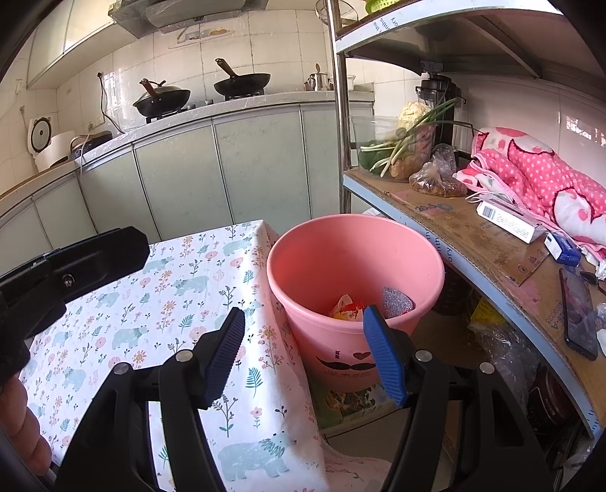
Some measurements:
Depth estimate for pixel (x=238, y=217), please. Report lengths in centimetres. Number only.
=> 110.1
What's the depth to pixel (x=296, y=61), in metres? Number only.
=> 1.196
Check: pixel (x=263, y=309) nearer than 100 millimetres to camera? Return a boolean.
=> false
